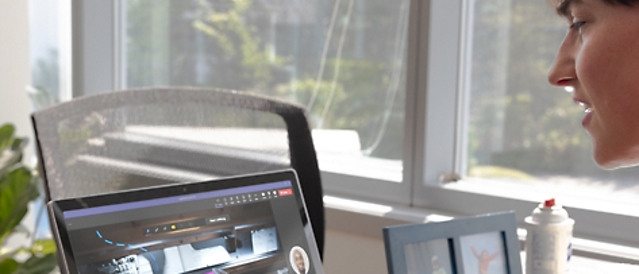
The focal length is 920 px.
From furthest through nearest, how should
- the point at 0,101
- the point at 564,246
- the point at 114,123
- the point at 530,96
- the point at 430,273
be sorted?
the point at 0,101 > the point at 530,96 > the point at 114,123 > the point at 564,246 > the point at 430,273

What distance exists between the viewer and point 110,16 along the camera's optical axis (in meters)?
3.24

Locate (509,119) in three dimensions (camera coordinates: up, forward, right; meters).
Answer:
(0.05, 2.41, 0.50)

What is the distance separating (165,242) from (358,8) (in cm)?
178

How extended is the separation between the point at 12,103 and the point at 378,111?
1.34 metres

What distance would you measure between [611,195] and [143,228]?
155 cm

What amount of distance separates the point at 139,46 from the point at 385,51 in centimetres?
104

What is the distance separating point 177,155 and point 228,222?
71 cm

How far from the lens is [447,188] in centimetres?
244

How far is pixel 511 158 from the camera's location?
2.42 metres

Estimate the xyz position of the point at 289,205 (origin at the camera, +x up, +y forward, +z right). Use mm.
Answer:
(-85, 1142, -37)

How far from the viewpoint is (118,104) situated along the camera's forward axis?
5.70 ft

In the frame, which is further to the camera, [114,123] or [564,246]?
[114,123]

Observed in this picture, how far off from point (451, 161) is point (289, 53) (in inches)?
26.1

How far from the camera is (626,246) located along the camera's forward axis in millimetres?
2095

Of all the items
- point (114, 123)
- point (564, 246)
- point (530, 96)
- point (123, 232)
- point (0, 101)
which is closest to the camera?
point (123, 232)

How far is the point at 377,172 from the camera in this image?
2679mm

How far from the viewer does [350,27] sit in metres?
2.72

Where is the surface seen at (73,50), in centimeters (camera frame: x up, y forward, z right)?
(29, 316, -83)

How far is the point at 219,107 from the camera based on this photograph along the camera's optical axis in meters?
1.83

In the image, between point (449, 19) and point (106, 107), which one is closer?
point (106, 107)

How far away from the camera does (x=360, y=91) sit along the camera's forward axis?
2.71 meters

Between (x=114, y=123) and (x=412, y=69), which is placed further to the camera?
(x=412, y=69)
